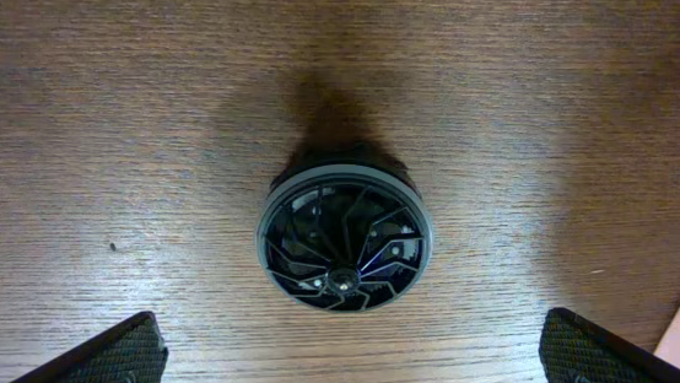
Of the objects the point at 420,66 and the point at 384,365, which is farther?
the point at 384,365

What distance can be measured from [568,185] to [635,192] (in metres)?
0.03

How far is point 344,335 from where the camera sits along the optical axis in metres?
0.17

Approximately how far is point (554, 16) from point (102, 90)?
132mm

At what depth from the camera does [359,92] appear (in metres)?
0.12

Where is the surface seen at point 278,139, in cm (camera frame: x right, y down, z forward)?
(-1.9, -1.6, 12.6)

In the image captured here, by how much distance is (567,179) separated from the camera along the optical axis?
0.434ft

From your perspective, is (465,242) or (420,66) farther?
(465,242)

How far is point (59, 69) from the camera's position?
0.384 feet

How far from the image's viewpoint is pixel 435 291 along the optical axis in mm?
157

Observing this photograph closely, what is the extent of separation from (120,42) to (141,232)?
0.07 m

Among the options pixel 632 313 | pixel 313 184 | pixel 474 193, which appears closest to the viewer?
pixel 313 184

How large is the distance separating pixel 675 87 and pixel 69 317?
0.23m

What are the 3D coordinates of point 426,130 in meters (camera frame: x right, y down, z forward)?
(0.027, -0.019, 0.124)

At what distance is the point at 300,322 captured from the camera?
166 millimetres

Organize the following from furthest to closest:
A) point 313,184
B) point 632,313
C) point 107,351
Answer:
point 632,313, point 313,184, point 107,351

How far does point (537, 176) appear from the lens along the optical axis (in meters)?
0.13

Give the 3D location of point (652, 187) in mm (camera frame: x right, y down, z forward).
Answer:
(109, -2, 133)

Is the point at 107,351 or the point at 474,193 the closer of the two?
the point at 107,351

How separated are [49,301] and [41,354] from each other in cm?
3.4

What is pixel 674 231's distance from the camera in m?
0.14

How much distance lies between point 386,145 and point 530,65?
49 mm

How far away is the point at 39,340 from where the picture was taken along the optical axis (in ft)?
0.57
